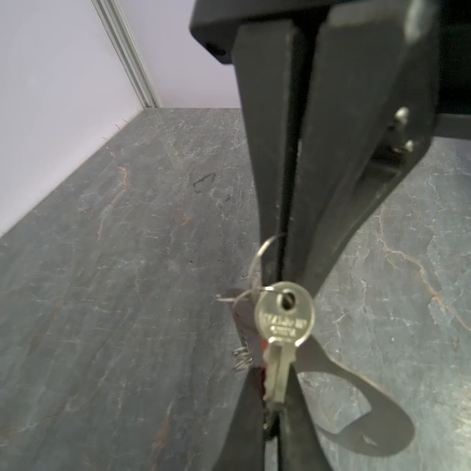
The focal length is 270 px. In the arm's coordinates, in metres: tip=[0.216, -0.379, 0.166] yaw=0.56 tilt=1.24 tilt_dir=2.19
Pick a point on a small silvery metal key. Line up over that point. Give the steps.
Small silvery metal key: at (284, 320)
Going straight down, the gripper lands at: (297, 449)
Gap right in the picture ≈ 0.012 m (measured parallel to the ground, though from here the point appears left of the landing spot)
Gap up in the picture ≈ 0.008 m
Picture right, in the arm's axes = (cos(yaw), sin(yaw)) = (cos(0.56), sin(0.56)) = (0.847, 0.531)
Picture up, in the arm's axes = (-sin(yaw), cos(yaw)) = (-0.531, 0.847)
Move = gap right × picture right + gap up × picture up = 0.012 × (0.847, 0.531) + 0.008 × (-0.531, 0.847) = (0.006, 0.013) m
Goal = tip + move = (0.216, -0.379) + (0.006, 0.013) = (0.222, -0.366) m
Length of the move = √(0.006² + 0.013²) = 0.014 m
Lined up before the move (within 0.02 m)? 0.014 < 0.02, so yes
